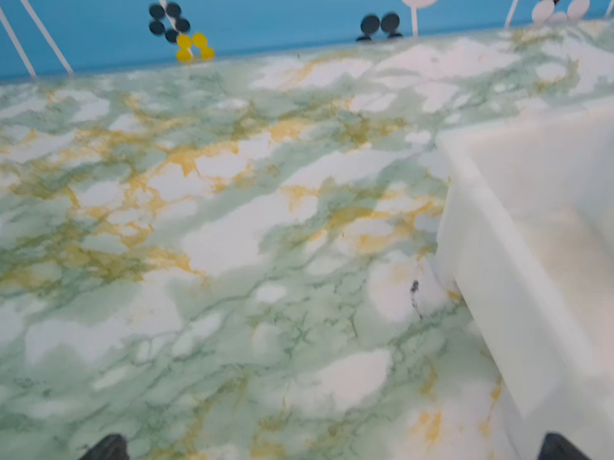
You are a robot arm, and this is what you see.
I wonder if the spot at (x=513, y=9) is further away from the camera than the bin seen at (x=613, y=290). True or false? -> True.
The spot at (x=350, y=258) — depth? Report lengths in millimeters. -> Approximately 263mm.
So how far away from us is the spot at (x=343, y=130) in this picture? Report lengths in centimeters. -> Approximately 33.4cm.
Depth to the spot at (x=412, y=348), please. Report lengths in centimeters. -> Approximately 22.7cm.
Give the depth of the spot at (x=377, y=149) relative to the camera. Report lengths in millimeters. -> Approximately 318mm.
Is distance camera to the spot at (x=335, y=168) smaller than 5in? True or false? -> False.
